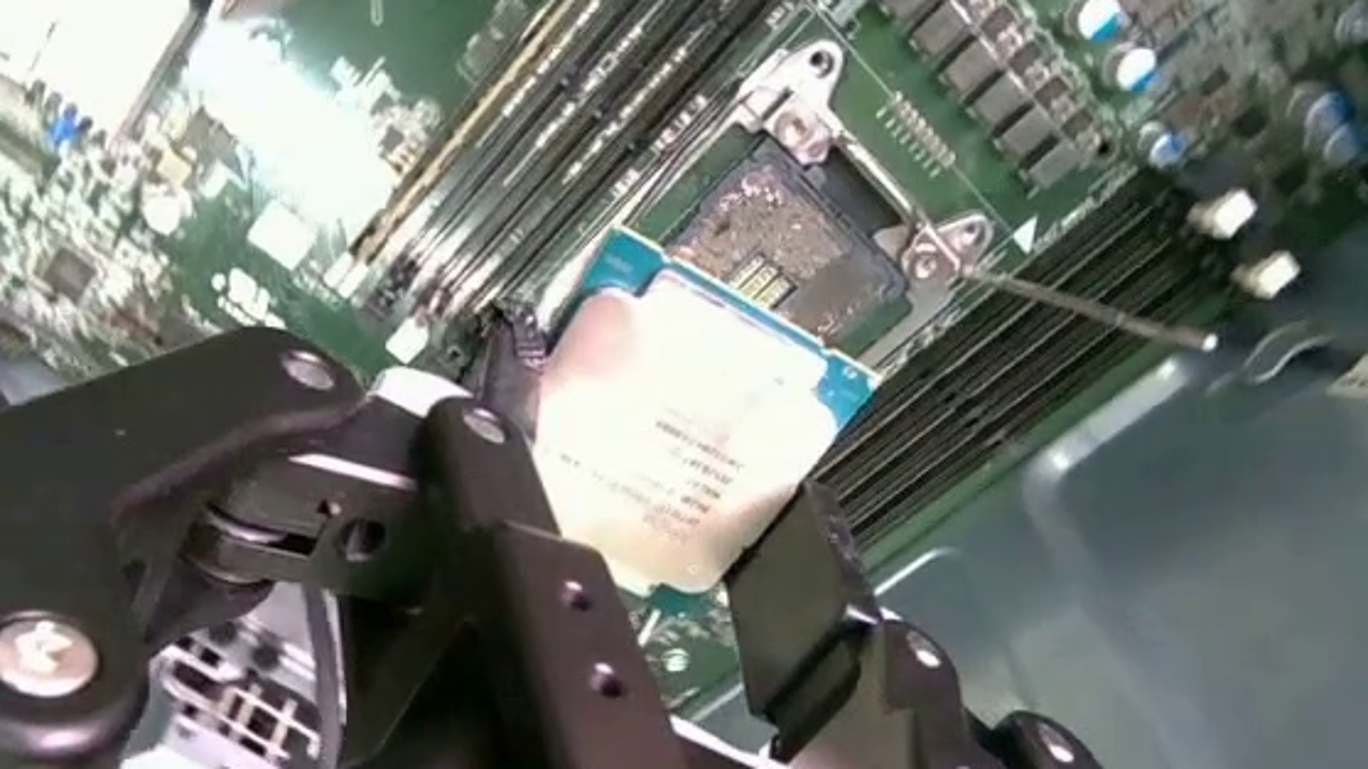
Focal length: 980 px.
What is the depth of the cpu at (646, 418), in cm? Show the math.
Physical span ≈ 4.3 cm
Endpoints: (551, 361), (785, 501)
Apparent span = √((785 − 551)² + (501 − 361)²) = 273 px
Distance from the camera = focal length × physical span ÷ apparent span = 980 × 4.3 ÷ 273 = 15.4 cm
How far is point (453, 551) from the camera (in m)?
0.10
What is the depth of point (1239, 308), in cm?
24.1
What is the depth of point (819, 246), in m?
0.23
